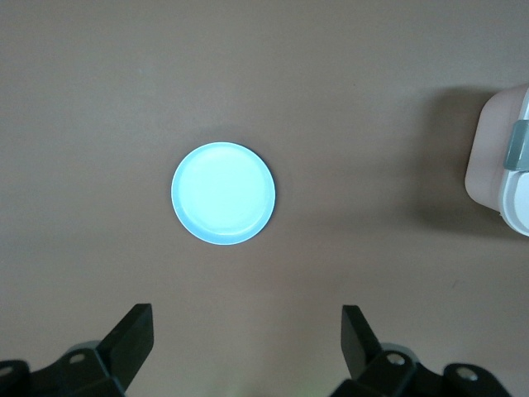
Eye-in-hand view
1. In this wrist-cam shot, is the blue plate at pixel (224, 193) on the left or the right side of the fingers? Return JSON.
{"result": "left"}
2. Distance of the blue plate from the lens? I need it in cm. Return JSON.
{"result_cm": 58.7}
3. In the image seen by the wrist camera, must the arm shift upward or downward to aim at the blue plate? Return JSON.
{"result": "up"}
